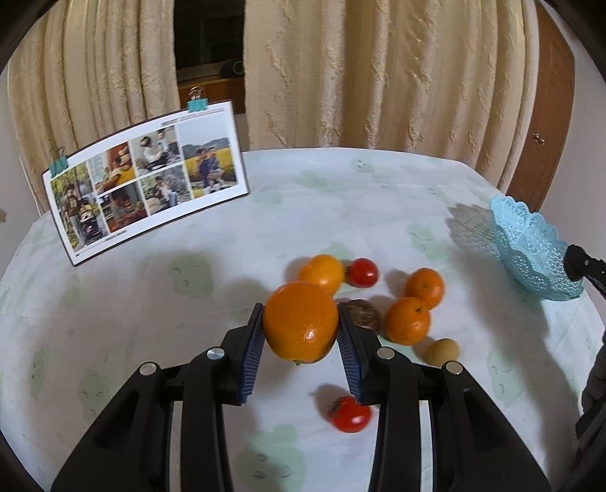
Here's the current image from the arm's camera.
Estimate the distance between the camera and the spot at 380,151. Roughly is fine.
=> 43 cm
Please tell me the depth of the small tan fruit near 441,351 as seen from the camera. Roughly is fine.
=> 14 cm
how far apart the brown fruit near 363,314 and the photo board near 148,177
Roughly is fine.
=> 29 cm
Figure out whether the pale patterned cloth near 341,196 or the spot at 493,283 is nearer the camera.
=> the spot at 493,283
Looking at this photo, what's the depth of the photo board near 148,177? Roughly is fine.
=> 24 cm
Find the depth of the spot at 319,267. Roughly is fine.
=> 19 cm
